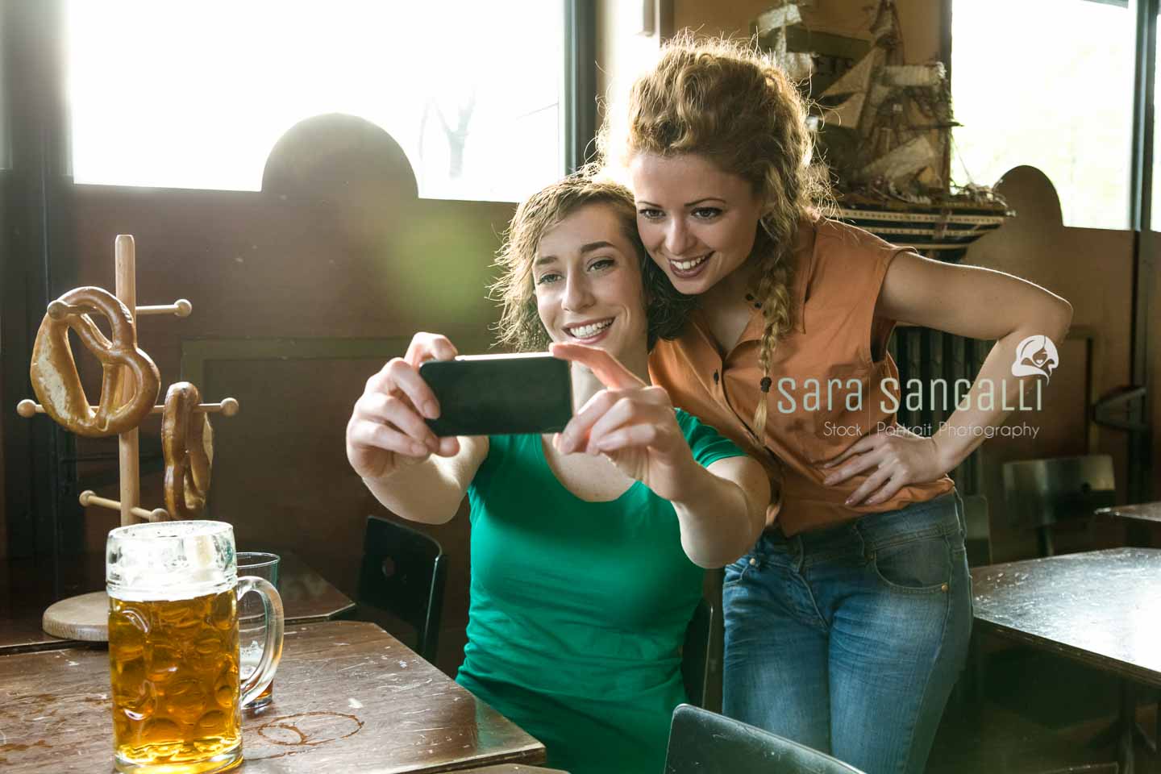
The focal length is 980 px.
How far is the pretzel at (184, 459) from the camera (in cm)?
136.2
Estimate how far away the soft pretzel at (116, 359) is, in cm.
133.8
